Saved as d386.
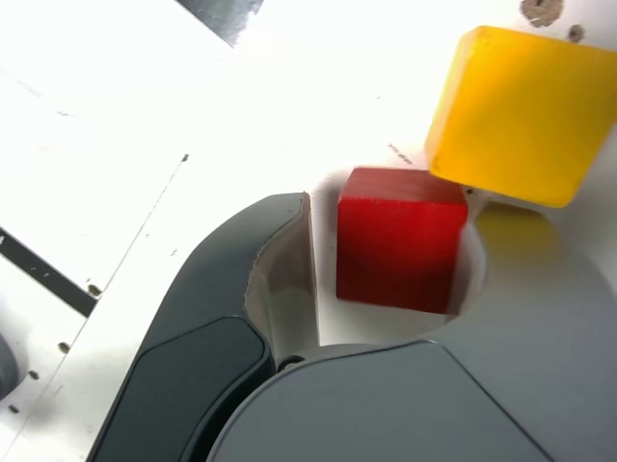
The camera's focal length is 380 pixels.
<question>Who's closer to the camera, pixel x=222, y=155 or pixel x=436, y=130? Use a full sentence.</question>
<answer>Of pixel x=222, y=155 and pixel x=436, y=130, nearest the camera position is pixel x=436, y=130.</answer>
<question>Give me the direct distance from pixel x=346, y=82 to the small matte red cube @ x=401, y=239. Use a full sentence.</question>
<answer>In the real scene, pixel x=346, y=82 and the small matte red cube @ x=401, y=239 are separated by 6.7 centimeters, point to point.</answer>
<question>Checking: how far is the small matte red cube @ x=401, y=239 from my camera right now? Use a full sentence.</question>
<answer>In camera coordinates, the small matte red cube @ x=401, y=239 has a depth of 11.6 centimeters.</answer>
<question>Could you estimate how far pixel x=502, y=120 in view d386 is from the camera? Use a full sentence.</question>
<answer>The distance between the lens and pixel x=502, y=120 in view d386 is 10.3 centimeters.</answer>
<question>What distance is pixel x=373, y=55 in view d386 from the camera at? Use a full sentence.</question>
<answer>Seen from the camera, pixel x=373, y=55 in view d386 lies at a depth of 13.8 centimeters.</answer>
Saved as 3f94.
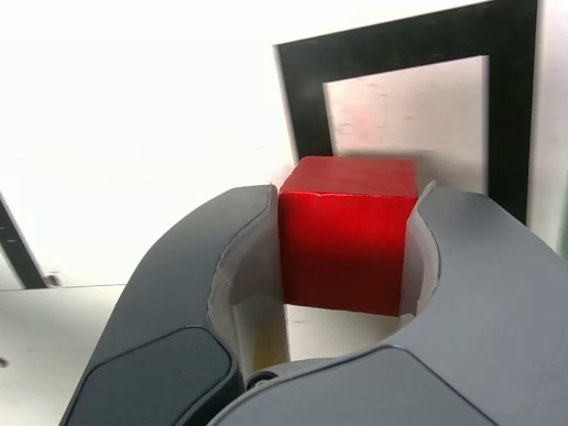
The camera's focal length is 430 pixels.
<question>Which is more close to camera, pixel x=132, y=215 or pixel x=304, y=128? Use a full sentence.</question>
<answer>Between pixel x=132, y=215 and pixel x=304, y=128, the lens is nearest to pixel x=304, y=128.</answer>
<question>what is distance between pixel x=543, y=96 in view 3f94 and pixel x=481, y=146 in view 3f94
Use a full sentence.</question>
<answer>The vector from pixel x=543, y=96 in view 3f94 to pixel x=481, y=146 in view 3f94 has a length of 2.8 centimeters.</answer>
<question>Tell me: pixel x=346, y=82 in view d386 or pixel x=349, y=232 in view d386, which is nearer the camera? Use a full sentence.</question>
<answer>Of pixel x=346, y=82 in view d386 and pixel x=349, y=232 in view d386, the camera is closer to pixel x=349, y=232 in view d386.</answer>
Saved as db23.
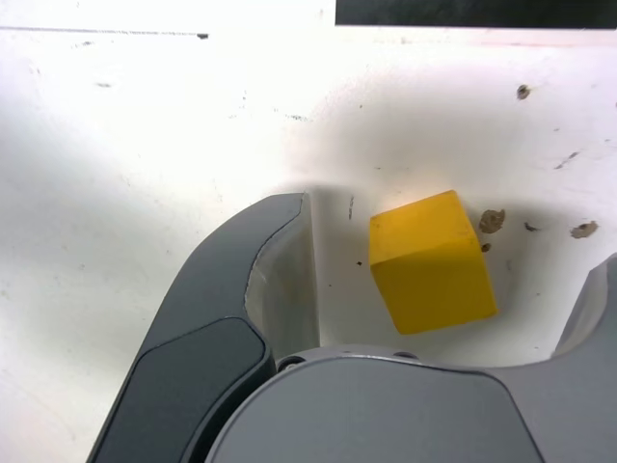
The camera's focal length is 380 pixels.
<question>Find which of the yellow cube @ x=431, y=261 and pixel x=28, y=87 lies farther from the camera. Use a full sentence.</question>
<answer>Of the yellow cube @ x=431, y=261 and pixel x=28, y=87, the one with the larger depth is pixel x=28, y=87.</answer>
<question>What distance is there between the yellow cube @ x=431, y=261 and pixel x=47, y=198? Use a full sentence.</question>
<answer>The yellow cube @ x=431, y=261 and pixel x=47, y=198 are 19.8 centimeters apart.</answer>
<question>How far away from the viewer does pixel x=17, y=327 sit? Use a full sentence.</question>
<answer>Pixel x=17, y=327 is at a depth of 26.0 centimeters.</answer>
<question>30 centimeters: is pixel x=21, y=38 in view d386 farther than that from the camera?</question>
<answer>No.</answer>
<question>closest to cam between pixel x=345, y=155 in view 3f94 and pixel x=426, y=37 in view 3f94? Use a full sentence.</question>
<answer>Checking pixel x=345, y=155 in view 3f94 against pixel x=426, y=37 in view 3f94, the one with less depth is pixel x=426, y=37 in view 3f94.</answer>
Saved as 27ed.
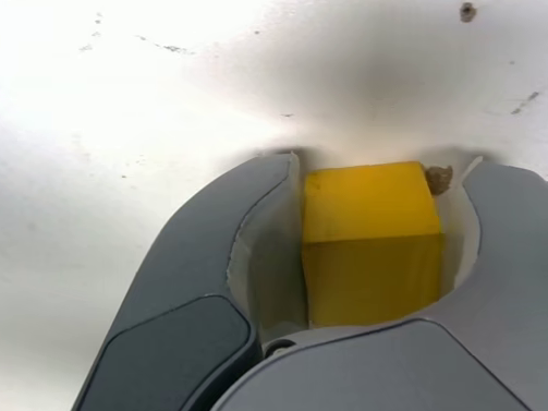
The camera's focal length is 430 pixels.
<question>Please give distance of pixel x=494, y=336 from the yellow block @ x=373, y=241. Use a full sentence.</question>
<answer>The straight-line distance between pixel x=494, y=336 and the yellow block @ x=373, y=241 is 5.8 centimeters.</answer>
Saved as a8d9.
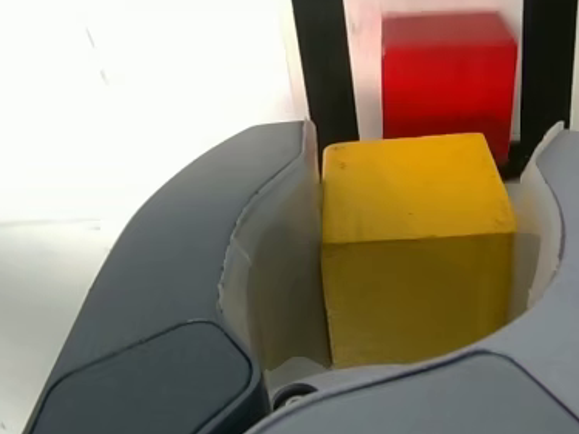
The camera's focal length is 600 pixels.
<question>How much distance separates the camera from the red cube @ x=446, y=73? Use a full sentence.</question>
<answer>The camera sees the red cube @ x=446, y=73 at a depth of 17.7 centimeters.</answer>
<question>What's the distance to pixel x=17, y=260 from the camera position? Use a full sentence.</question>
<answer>Relative to the camera, pixel x=17, y=260 sits at a depth of 29.4 centimeters.</answer>
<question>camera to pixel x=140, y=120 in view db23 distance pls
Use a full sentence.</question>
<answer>Relative to the camera, pixel x=140, y=120 in view db23 sits at a depth of 17.0 centimeters.</answer>
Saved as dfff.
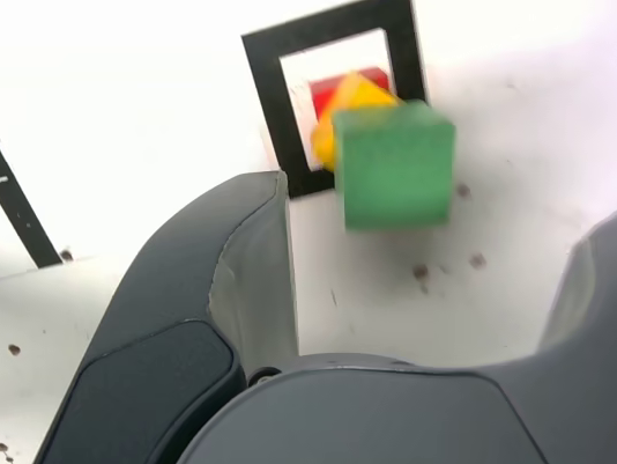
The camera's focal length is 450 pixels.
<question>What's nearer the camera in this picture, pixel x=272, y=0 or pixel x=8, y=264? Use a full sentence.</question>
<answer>Of pixel x=272, y=0 and pixel x=8, y=264, the lower depth value goes to pixel x=272, y=0.</answer>
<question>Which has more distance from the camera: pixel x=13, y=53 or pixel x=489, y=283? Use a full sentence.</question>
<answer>Between pixel x=489, y=283 and pixel x=13, y=53, the one lying at greater depth is pixel x=489, y=283.</answer>
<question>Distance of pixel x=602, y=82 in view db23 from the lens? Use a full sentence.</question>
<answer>As far as I can tell, pixel x=602, y=82 in view db23 is 13.7 centimeters from the camera.</answer>
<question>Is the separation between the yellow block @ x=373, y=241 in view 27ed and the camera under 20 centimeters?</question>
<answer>Yes.</answer>
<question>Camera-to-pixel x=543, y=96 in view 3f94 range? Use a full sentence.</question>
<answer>The range from the camera to pixel x=543, y=96 in view 3f94 is 16.8 centimeters.</answer>
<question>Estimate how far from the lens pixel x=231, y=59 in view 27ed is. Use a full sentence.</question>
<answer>Measured from the camera, pixel x=231, y=59 in view 27ed is 13.2 centimeters away.</answer>
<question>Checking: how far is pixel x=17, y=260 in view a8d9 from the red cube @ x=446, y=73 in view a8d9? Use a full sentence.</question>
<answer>As the crow flies, pixel x=17, y=260 in view a8d9 to the red cube @ x=446, y=73 in view a8d9 is 22.1 centimeters.</answer>
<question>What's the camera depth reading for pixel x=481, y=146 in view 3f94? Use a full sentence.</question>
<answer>Pixel x=481, y=146 in view 3f94 is at a depth of 18.0 centimeters.</answer>
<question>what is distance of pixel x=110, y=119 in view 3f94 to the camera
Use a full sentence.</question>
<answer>The camera sees pixel x=110, y=119 in view 3f94 at a depth of 20.6 centimeters.</answer>
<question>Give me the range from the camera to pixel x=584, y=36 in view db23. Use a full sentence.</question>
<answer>The camera sees pixel x=584, y=36 in view db23 at a depth of 13.1 centimeters.</answer>
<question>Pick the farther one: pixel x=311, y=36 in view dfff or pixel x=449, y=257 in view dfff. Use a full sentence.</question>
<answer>Of pixel x=311, y=36 in view dfff and pixel x=449, y=257 in view dfff, the more distant from the viewpoint is pixel x=449, y=257 in view dfff.</answer>
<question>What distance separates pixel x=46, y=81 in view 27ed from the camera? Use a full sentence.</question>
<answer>Seen from the camera, pixel x=46, y=81 in view 27ed lies at a depth of 14.3 centimeters.</answer>
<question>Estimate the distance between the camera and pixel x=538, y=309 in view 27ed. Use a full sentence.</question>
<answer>The camera sees pixel x=538, y=309 in view 27ed at a depth of 6.2 centimeters.</answer>
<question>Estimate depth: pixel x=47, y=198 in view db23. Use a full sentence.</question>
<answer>The camera is separated from pixel x=47, y=198 in view db23 by 20.0 centimeters.</answer>
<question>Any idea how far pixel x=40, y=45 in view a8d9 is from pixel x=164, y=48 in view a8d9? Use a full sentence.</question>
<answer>The real-world distance between pixel x=40, y=45 in view a8d9 and pixel x=164, y=48 in view a8d9 is approximately 4.9 centimeters.</answer>
